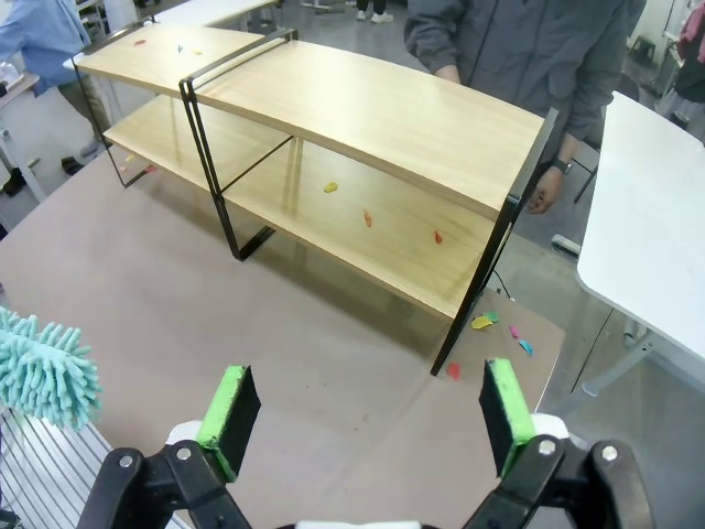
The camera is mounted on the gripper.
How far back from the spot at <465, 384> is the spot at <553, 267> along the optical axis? 1042mm
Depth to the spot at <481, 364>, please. 601mm
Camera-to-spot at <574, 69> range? 610mm
